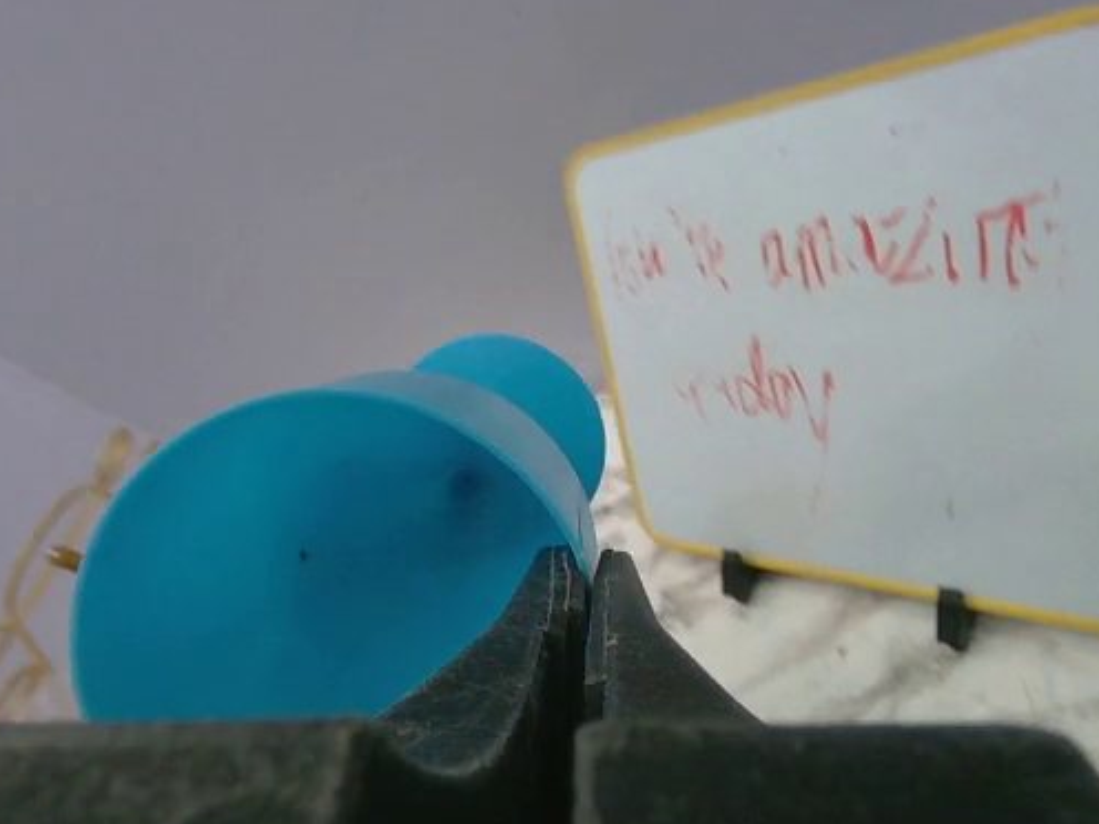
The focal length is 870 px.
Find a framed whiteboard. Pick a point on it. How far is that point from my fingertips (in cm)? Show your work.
Where the fingertips would meet: at (590, 574), depth: about 14.9 cm
Framed whiteboard: at (876, 286), depth: about 44.1 cm
Forward = object depth - fingertip depth = 44.1 - 14.9 = 29.2 cm
Right of the fingertips: about 13.4 cm
Down from the fingertips: about -10.8 cm
Straight-line distance = sqrt(forward^2 + right^2 + down^2) = sqrt(29.2^2 + 13.4^2 + (-10.8)^2) = 33.9 cm
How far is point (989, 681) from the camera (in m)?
0.464
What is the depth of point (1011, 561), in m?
0.441
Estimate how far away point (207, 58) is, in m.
0.569
